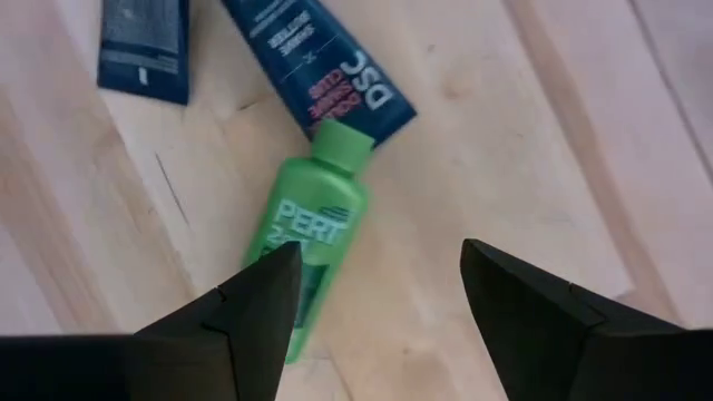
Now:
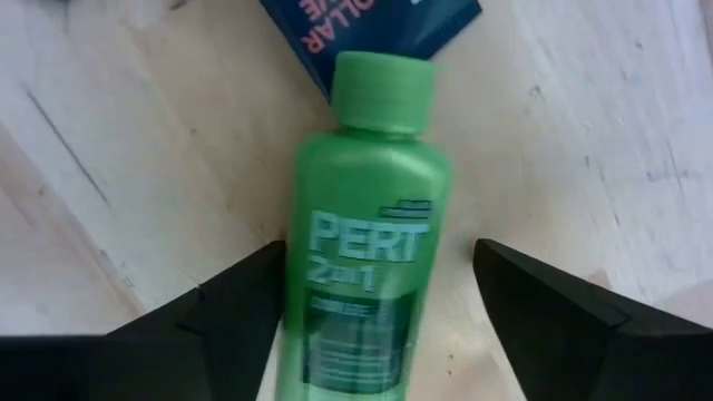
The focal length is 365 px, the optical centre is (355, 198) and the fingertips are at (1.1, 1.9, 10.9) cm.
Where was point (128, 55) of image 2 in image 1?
[213, 134]
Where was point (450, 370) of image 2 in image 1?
[404, 364]
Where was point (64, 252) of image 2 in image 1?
[154, 250]
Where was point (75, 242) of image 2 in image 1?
[162, 244]
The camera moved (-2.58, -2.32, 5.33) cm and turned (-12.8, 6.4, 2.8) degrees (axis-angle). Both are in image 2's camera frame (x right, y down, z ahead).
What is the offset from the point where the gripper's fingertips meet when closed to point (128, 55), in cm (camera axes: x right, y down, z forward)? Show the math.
Same point in image 1: (213, 134)
Lens distortion: small, but there's too little parallax to triangulate reliably
Estimated depth: about 9.3 cm
Right of the camera = (x - centre x) * depth / focal length = (128 - 355) * 9.3 / 365 = -5.8 cm
Down from the camera = (y - centre y) * depth / focal length = (55 - 198) * 9.3 / 365 = -3.6 cm
Offset = (right, down, depth) - fingertips = (-5.8, -3.6, 9.3) - (1.1, 1.9, 10.9) = (-6.9, -5.5, -1.6) cm
If I closed now, would that point be between the fingertips? no
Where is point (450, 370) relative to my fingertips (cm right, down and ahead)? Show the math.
Same point in image 1: (404, 364)
Lens distortion: small
Without the rotation = (404, 364) rotated by (12.8, -6.4, -2.8) degrees = (366, 271)
Disparity in y = 271 - 370 = -99 px
Pixels from centre = 271 - 198 = 73 px
Depth = (focal length * move down - pixels from centre * move ahead) / disparity = (365 * (-2.32) - 73 * 5.33) / (-99) = (-846.8 - 389.09) / (-99) = -1235.89 / (-99) = 12.5 cm
Right of the camera = (x - centre x) * depth / focal length = (450 - 355) * 12.5 / 365 = 3.3 cm
Down from the camera = (y - centre y) * depth / focal length = (370 - 198) * 12.5 / 365 = 5.9 cm
Offset = (right, down, depth) - fingertips = (3.3, 5.9, 12.5) - (1.1, 1.9, 10.9) = (2.2, 4.0, 1.6) cm
If I closed now, would that point be between the fingertips? no
